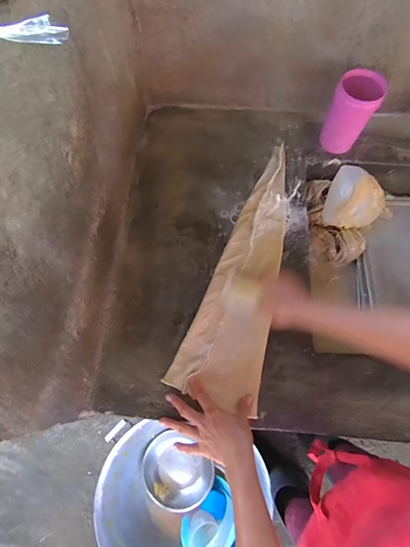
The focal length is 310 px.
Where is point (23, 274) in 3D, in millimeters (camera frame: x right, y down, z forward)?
(-191, 1, 327)

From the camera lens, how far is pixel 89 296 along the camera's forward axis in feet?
1.694

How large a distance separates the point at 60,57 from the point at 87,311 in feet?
1.156

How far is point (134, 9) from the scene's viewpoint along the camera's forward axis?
553mm

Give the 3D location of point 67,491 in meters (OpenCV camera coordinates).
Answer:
(-0.475, 0.754, 1.079)

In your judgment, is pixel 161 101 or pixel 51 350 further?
pixel 161 101

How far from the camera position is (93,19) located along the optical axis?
443 mm

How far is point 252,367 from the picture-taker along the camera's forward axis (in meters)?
0.538

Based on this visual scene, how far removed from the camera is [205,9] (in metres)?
0.545

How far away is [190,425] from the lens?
49.3cm

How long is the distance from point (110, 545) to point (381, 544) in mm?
849

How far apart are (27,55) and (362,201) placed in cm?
64.1

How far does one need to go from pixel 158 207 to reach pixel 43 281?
1.094 feet

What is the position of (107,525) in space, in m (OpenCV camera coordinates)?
(-0.291, 0.755, 0.935)

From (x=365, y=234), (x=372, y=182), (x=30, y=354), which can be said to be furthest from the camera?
(x=365, y=234)

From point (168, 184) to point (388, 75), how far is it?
0.508 m

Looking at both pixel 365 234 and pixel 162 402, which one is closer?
pixel 162 402

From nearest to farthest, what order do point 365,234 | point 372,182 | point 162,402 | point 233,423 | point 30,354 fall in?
point 30,354, point 233,423, point 162,402, point 372,182, point 365,234

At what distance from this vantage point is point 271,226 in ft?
2.061

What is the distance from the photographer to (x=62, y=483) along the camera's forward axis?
42.88 inches

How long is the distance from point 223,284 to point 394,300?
396mm

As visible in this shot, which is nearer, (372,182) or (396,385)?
(396,385)

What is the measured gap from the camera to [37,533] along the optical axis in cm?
104.9
